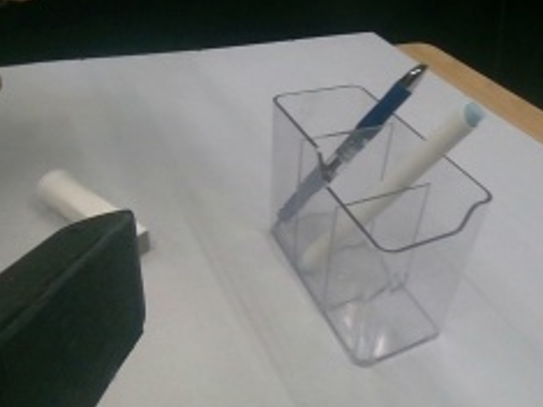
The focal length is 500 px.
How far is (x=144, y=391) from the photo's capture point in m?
0.257

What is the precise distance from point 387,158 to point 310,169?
62mm

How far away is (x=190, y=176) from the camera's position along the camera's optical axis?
1.335 feet

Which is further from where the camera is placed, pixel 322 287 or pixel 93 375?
pixel 322 287

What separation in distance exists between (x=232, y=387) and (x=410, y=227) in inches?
5.10

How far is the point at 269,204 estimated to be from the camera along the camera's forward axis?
382 millimetres

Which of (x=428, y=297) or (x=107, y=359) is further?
(x=428, y=297)

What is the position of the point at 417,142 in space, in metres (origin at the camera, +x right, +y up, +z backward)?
(0.080, 0.034, -0.270)

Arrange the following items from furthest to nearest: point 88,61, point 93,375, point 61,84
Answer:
point 88,61 → point 61,84 → point 93,375

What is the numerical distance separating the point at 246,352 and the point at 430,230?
12.1cm

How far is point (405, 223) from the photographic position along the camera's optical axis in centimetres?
28.2

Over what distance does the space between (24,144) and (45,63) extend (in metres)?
0.164

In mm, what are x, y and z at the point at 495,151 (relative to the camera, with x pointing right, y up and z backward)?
(212, 49, -456)

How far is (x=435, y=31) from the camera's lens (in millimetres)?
1377

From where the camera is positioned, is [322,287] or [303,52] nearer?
[322,287]

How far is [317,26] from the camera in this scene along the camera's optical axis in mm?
1155

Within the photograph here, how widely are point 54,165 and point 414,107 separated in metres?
0.349

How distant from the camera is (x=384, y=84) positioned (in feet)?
1.849

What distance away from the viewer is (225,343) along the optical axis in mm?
281

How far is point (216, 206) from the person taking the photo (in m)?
0.376

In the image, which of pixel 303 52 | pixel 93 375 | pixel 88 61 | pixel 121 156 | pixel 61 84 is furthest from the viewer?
pixel 303 52

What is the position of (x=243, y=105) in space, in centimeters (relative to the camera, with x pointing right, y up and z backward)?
(-2.6, 9.8, -50.6)

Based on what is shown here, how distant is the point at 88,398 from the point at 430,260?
187 mm
